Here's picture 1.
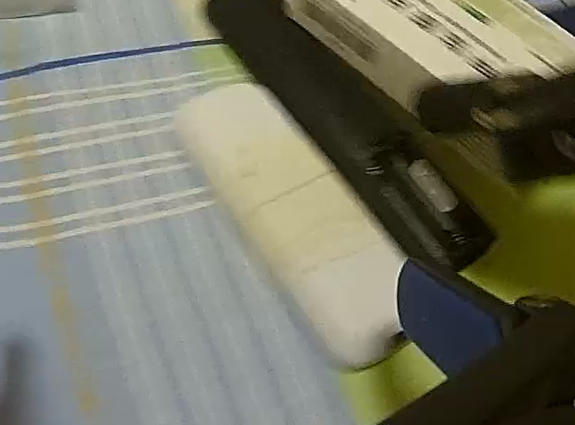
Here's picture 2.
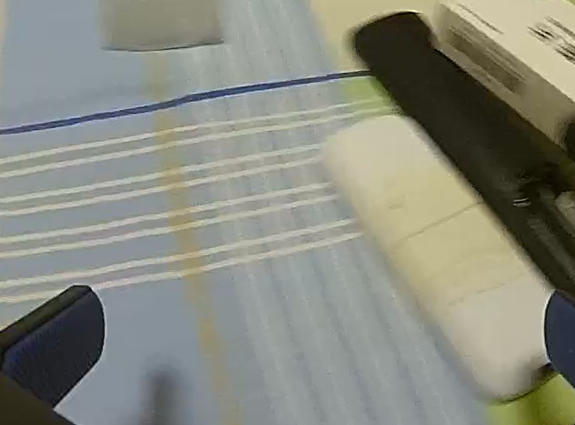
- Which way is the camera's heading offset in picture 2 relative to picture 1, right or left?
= left
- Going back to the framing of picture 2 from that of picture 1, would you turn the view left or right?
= left
